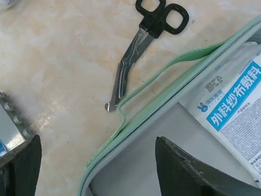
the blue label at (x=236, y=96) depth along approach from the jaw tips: 86 millimeters
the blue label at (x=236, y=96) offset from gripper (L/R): right: 129 millimeters
